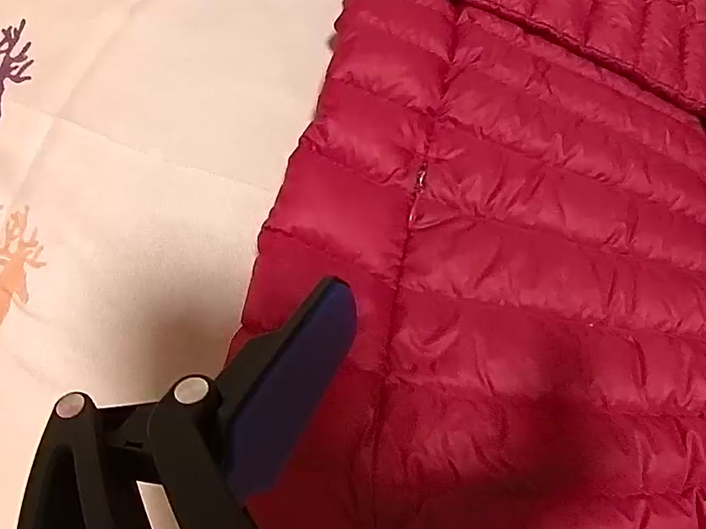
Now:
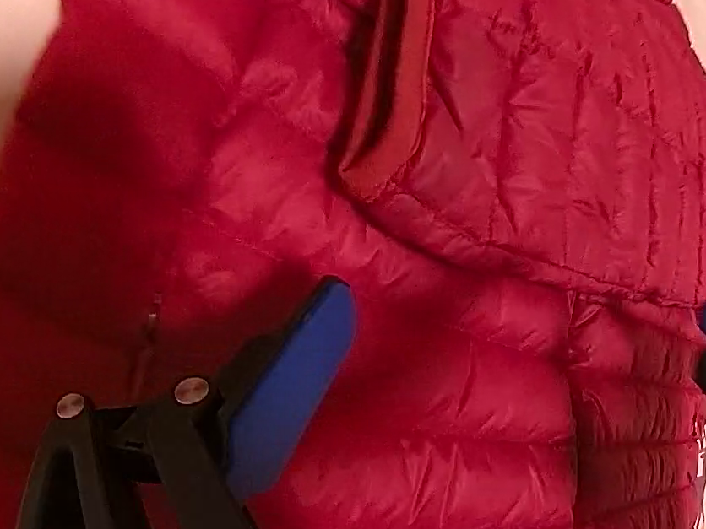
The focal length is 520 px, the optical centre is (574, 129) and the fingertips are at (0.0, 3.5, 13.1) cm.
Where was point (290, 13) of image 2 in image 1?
[470, 27]
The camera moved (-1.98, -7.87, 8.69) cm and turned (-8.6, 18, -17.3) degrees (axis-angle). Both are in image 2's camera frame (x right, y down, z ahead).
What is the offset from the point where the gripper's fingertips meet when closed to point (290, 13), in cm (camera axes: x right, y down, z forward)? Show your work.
Same point in image 1: (470, 27)
Lens distortion: significant, but it mostly cancels in the depth
Without the rotation = (470, 27) rotated by (8.6, -18, 17.3) degrees = (331, -132)
Parallax in y = -132 - 13 = -145 px
Pixels from centre = -132 - 129 = -261 px
Depth = (focal length · move down - pixels from centre · move ahead) / parallax = (520 · (-7.87) - (-261) · 8.69) / (-145) = (-4092.4 - (-2268.09)) / (-145) = -1824.31 / (-145) = 12.6 cm
Right of the camera ≈ -7.9 cm
Down from the camera ≈ -3.2 cm
Offset = (right, down, depth) - fingertips = (-7.9, -3.2, 12.6) - (0.0, 3.5, 13.1) = (-7.9, -6.7, -0.5) cm
Would the fingertips close on that exact spot? no
